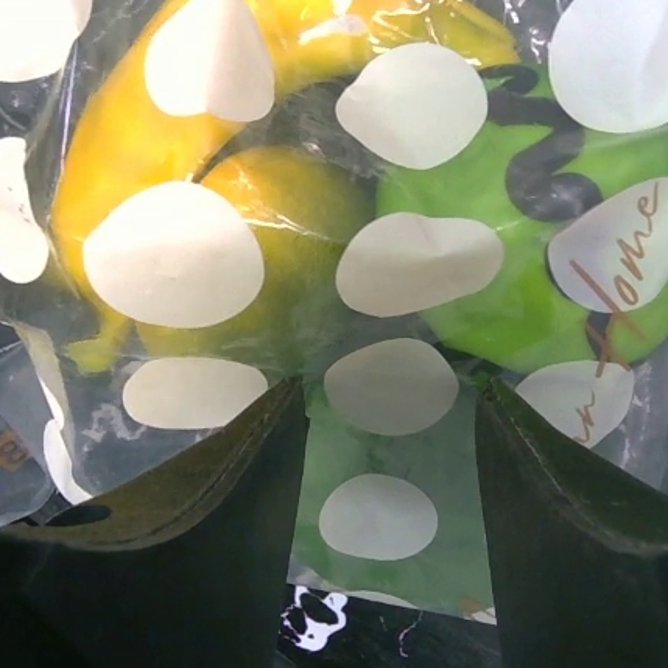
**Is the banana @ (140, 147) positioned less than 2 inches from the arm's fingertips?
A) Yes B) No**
B)

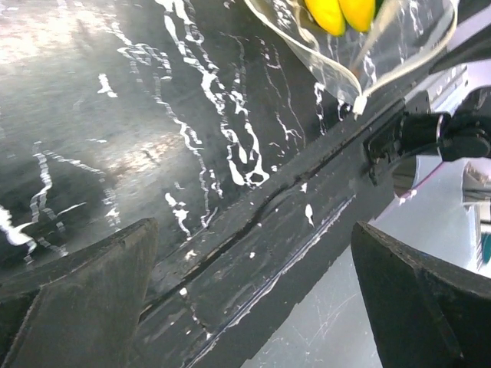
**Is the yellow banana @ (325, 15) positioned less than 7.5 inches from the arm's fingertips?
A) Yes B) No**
B)

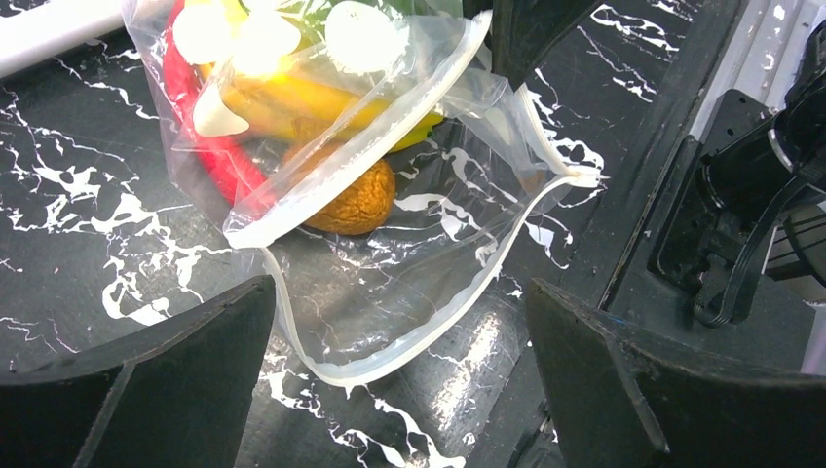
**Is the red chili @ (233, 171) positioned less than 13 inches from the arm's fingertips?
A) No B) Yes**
B)

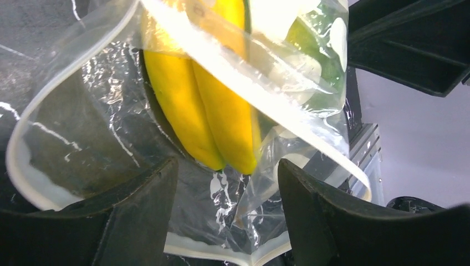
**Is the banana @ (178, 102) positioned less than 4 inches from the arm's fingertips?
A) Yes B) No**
A)

